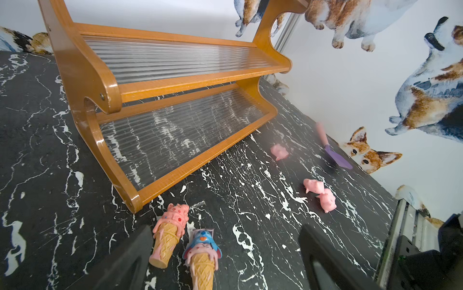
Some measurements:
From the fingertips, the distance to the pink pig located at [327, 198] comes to 36.7 centimetres.
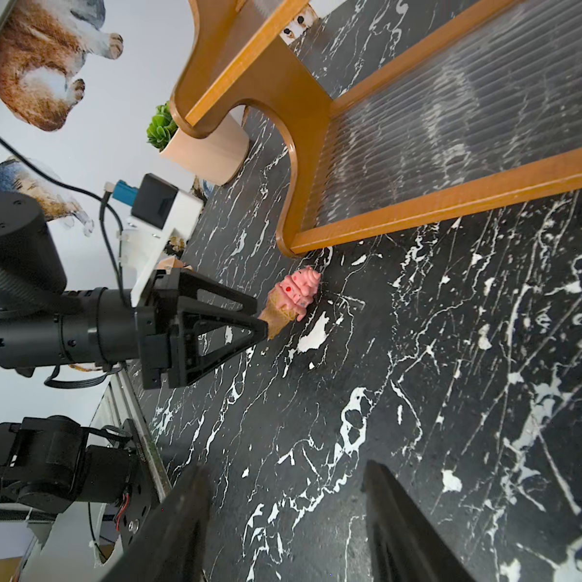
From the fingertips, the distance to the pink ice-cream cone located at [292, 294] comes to 20.3 centimetres.
